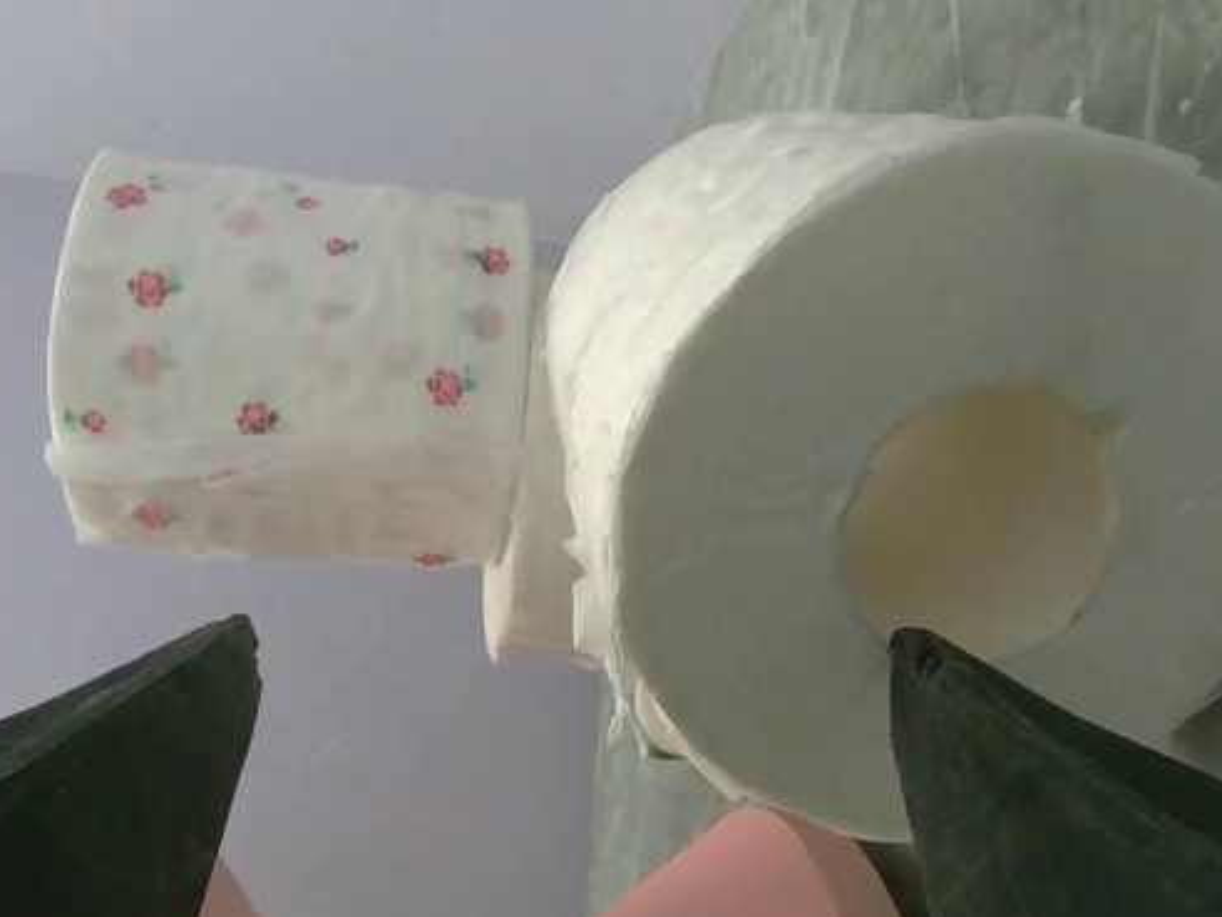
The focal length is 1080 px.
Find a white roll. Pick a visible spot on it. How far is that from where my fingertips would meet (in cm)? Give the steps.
Where the fingertips would meet: pixel (566, 645), depth ≈ 14.9 cm
White roll: pixel (291, 314), depth ≈ 26.4 cm
Ahead = object depth - fingertip depth = 26.4 - 14.9 = 11.5 cm
Right of the fingertips ≈ -7.2 cm
Down from the fingertips ≈ -6.6 cm
Total distance = √(ahead² + right² + down²) = √(11.5² + (-7.2)² + (-6.6)²) = 15.1 cm
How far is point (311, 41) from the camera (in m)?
0.537
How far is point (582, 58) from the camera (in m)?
0.540
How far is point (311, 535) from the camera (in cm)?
28.9
